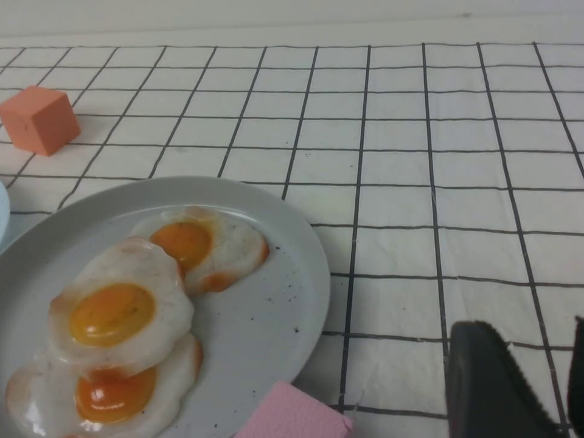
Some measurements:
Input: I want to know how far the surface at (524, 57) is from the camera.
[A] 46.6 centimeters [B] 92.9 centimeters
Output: A
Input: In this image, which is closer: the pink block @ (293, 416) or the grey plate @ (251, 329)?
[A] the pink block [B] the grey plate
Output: A
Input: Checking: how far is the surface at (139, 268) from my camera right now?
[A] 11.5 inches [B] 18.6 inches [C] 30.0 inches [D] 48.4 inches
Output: A
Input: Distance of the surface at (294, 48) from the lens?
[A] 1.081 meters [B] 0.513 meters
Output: B
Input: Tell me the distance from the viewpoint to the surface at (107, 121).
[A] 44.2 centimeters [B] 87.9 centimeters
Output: A
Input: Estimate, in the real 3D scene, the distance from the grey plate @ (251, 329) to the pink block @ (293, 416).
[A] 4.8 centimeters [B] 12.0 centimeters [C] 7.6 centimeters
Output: C
